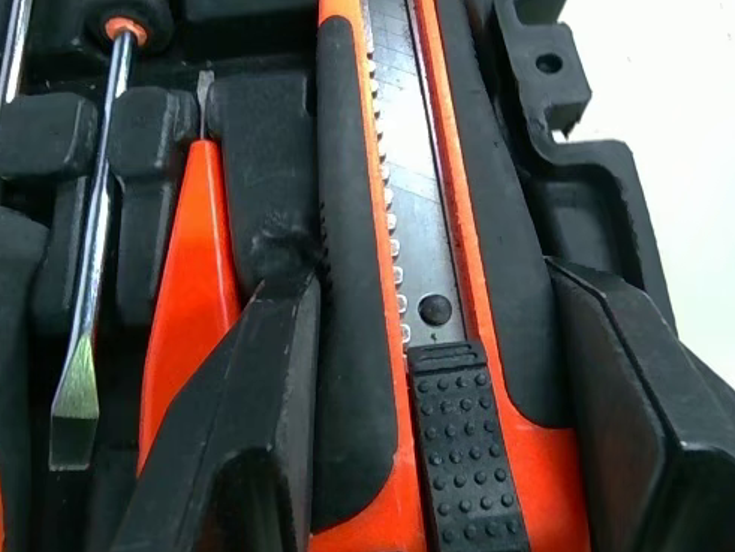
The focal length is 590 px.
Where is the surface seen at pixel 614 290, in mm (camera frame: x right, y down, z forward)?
(37, 2, 86)

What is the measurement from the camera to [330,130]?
0.110 meters

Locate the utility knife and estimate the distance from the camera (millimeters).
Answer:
(422, 265), 104 millimeters

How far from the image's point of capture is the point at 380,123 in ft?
0.380

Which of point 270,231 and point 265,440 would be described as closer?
point 265,440

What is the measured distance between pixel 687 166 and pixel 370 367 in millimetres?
91

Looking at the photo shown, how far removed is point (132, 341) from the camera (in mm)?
107

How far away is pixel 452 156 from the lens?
10.8 cm

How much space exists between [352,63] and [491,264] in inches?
1.98

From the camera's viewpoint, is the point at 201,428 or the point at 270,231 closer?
the point at 201,428

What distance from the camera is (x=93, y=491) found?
9.8 cm

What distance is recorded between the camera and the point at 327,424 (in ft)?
0.282

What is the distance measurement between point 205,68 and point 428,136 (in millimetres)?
60

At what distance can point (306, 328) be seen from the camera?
0.290 ft

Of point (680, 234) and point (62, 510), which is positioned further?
point (680, 234)

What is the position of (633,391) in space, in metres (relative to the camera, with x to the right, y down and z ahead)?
(0.030, 0.013, 0.066)

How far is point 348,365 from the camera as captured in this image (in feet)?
0.293
